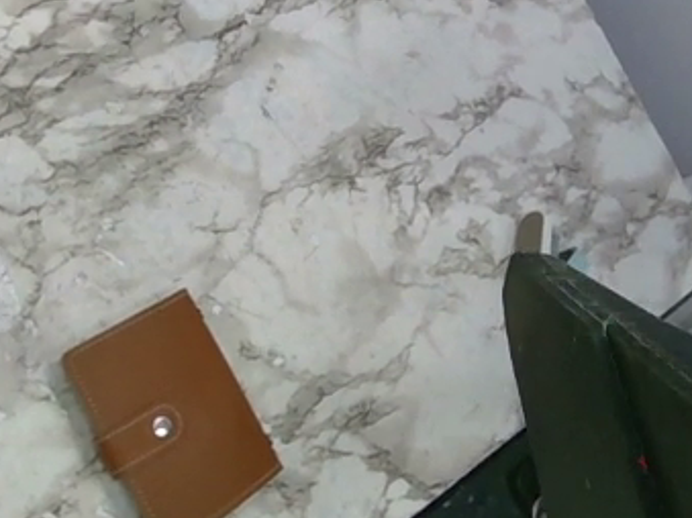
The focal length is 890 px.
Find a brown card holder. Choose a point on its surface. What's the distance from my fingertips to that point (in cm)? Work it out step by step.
Where the fingertips would meet: pixel (246, 272), depth ≈ 14.9 cm
Brown card holder: pixel (182, 445), depth ≈ 41.8 cm
Ahead = object depth - fingertip depth = 41.8 - 14.9 = 26.9 cm
Right of the fingertips ≈ -4.3 cm
Down from the fingertips ≈ 11.6 cm
Straight-line distance = √(ahead² + right² + down²) = √(26.9² + (-4.3)² + 11.6²) = 29.6 cm
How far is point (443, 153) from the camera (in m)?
0.62
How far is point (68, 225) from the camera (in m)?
0.45
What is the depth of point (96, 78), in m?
0.49
